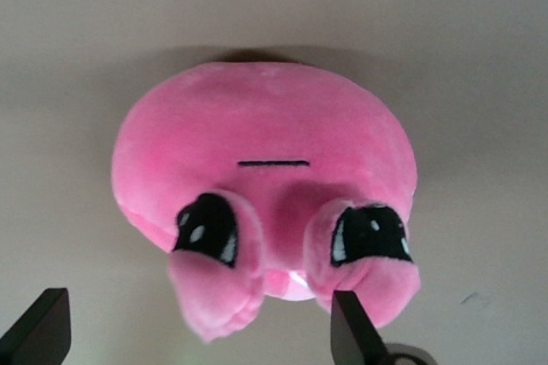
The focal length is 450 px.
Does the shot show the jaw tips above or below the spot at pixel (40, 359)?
Above.

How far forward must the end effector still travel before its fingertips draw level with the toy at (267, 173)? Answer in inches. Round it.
Roughly 2 inches.

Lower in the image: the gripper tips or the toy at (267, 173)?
The gripper tips.

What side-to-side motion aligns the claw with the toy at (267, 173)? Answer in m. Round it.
Right: 0.03 meters.

